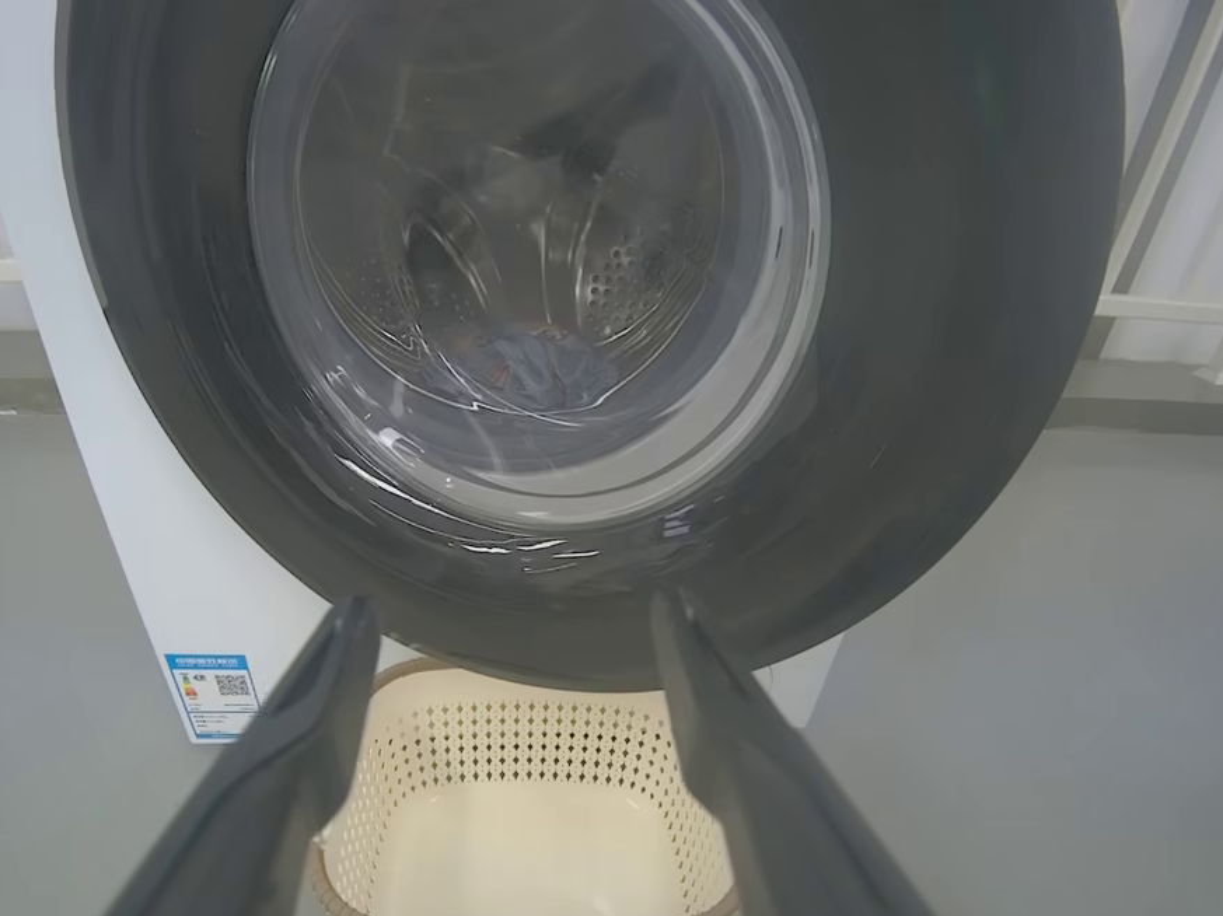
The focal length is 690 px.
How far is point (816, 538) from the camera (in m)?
0.342
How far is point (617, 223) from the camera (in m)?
0.431
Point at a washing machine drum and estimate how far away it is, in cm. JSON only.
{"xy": [601, 282], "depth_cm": 45.2}
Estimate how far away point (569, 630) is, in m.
0.408
